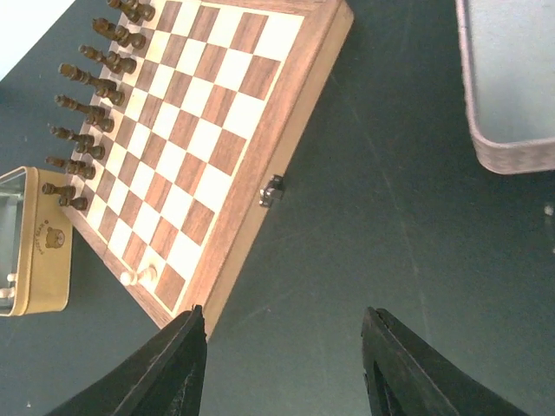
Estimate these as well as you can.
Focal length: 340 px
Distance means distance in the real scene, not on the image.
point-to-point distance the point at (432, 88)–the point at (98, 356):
41.3 centimetres
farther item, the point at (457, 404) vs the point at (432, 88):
The point at (432, 88)
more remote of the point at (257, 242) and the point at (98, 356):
The point at (98, 356)
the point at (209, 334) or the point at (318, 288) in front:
The point at (318, 288)
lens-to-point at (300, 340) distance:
23.6 centimetres
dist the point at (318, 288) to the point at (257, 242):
6.2 centimetres
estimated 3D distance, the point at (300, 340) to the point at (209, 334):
8.6 centimetres
